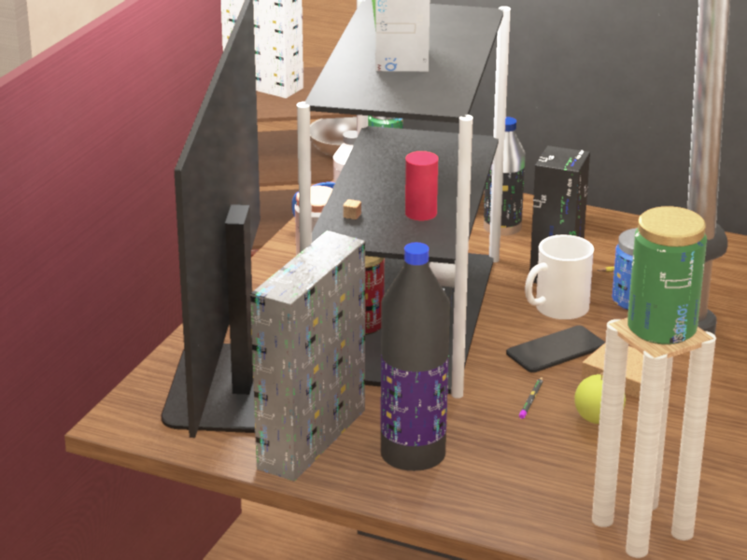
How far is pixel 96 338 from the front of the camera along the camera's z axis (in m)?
2.988

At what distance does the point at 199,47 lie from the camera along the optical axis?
3.121 metres

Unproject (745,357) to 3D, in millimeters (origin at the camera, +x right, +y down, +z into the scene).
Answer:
(546, 114, 2601)

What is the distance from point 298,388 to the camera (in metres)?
2.270

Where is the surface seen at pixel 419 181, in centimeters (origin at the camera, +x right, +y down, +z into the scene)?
(6.5, -13.8, 247.5)

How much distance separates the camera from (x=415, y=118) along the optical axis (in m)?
2.316

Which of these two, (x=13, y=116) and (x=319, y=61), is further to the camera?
(x=319, y=61)

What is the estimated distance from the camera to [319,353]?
7.551 ft

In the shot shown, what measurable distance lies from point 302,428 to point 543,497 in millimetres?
326

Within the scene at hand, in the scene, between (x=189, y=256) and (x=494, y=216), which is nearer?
(x=189, y=256)

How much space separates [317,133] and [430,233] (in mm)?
1439

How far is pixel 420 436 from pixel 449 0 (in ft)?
3.192

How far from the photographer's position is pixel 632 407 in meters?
2.484

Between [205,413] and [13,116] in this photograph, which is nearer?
[205,413]

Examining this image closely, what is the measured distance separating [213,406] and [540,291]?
21.88 inches

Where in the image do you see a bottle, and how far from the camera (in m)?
(509, 184), 2.890 m

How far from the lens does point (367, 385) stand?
2531 mm

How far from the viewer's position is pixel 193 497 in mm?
3475
